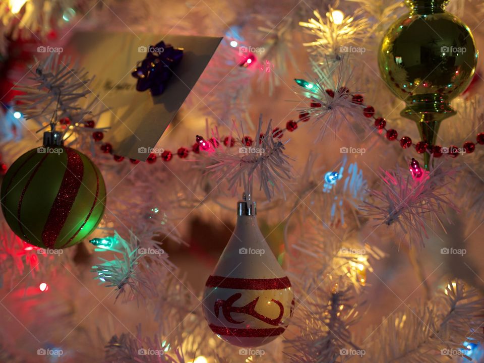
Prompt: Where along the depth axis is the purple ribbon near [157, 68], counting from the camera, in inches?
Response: 19.0in

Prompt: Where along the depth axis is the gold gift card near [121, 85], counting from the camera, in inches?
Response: 20.0in

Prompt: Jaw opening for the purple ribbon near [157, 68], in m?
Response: 0.036m

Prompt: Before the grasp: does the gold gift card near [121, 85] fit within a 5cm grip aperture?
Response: no

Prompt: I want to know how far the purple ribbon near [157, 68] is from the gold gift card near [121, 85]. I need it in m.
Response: 0.038m

